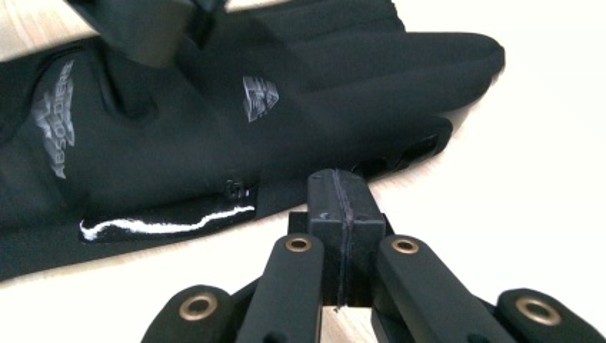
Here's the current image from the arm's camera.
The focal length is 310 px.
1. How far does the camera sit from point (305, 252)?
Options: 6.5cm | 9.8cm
6.5cm
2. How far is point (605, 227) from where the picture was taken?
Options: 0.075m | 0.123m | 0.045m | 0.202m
0.123m
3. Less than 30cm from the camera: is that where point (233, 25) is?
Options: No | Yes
Yes
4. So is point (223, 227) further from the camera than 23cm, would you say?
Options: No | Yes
No
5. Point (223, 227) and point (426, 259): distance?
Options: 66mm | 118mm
66mm
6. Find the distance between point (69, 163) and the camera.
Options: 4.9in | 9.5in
4.9in
